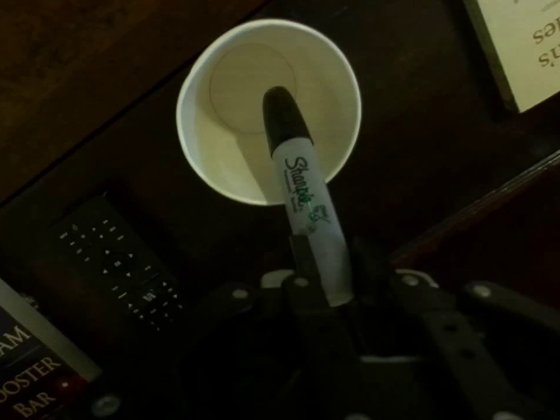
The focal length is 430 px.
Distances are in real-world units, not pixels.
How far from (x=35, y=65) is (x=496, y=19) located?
0.310 m

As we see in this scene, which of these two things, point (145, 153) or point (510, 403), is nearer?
point (510, 403)

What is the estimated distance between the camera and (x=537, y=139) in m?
0.354

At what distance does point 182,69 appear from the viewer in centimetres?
29.8

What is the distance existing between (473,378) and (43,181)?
32.2cm

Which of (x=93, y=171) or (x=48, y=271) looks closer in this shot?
(x=93, y=171)

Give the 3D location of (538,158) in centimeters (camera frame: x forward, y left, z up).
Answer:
(36.1, -20.9, 4.2)

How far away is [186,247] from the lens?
1.153 feet

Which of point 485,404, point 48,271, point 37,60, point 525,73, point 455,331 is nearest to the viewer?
point 485,404

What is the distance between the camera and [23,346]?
1.090 feet

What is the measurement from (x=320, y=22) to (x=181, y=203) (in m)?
0.168

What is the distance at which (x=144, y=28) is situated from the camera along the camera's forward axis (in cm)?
28.4

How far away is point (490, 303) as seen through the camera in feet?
0.386

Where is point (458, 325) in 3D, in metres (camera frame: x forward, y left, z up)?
(0.101, -0.041, -0.027)

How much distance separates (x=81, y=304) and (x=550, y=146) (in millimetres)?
409

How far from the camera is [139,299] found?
1.079 feet

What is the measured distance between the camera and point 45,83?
0.952 ft
